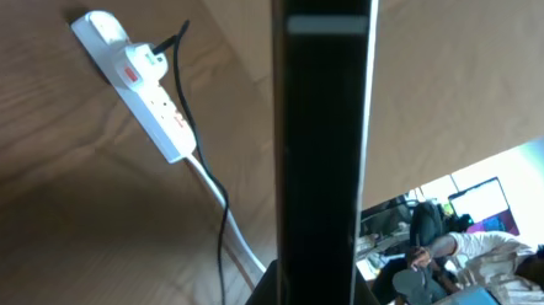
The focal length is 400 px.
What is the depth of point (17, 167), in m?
0.337
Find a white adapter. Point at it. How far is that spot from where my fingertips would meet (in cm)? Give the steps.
Where the fingertips would meet: at (310, 282), depth ≈ 9.5 cm
White adapter: at (132, 67), depth ≈ 46.4 cm
Ahead = object depth - fingertip depth = 46.4 - 9.5 = 36.9 cm
Right of the fingertips ≈ -21.2 cm
Down from the fingertips ≈ -12.0 cm
Straight-line distance = √(ahead² + right² + down²) = √(36.9² + (-21.2)² + (-12.0)²) = 44.2 cm
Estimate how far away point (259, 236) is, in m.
0.658
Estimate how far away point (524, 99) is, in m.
0.866
